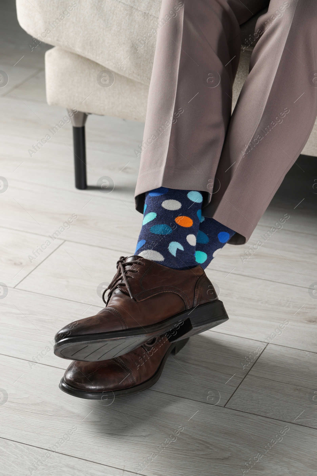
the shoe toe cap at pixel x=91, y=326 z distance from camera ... 104 cm
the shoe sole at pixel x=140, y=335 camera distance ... 107 cm
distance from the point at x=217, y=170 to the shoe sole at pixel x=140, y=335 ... 33 cm
